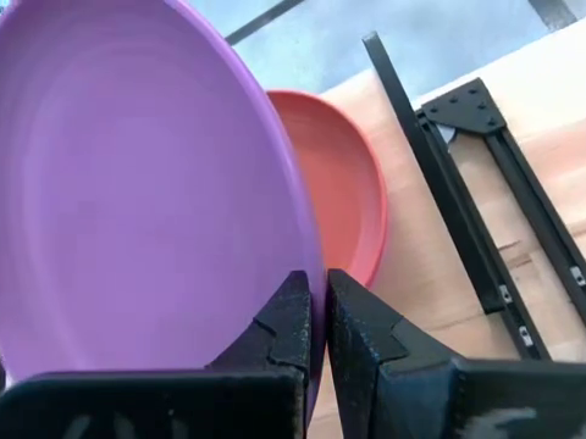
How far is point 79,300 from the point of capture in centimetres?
18.2

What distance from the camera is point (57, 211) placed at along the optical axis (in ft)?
0.60

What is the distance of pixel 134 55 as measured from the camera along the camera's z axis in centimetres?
14.1

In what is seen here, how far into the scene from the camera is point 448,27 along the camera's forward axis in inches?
55.93

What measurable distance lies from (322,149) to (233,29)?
6.081 ft

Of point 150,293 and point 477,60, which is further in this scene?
point 477,60

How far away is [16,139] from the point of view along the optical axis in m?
0.18

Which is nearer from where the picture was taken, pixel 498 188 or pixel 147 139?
pixel 147 139

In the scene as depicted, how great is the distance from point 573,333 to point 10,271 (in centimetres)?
40.6

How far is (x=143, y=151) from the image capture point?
0.503ft

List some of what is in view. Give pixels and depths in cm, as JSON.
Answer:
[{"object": "orange-red plate", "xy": [352, 209], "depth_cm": 27.1}]

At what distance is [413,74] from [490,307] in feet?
4.53

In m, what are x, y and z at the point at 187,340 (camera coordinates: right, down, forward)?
(-0.041, 0.047, 0.151)

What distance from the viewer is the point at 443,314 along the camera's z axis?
24.5 centimetres

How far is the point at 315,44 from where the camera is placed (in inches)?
65.39

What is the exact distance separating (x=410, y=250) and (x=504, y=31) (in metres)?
1.40

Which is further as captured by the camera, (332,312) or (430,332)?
(430,332)

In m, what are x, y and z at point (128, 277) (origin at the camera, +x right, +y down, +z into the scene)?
(-0.071, 0.025, 0.168)
